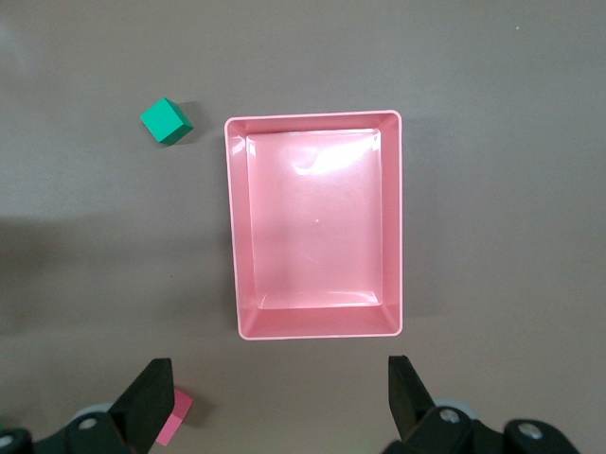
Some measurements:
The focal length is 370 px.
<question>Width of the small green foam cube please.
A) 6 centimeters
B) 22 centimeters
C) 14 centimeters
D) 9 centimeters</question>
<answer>A</answer>
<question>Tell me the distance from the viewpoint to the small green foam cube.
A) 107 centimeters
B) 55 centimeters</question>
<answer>B</answer>
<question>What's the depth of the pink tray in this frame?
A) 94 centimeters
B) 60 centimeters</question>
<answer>B</answer>
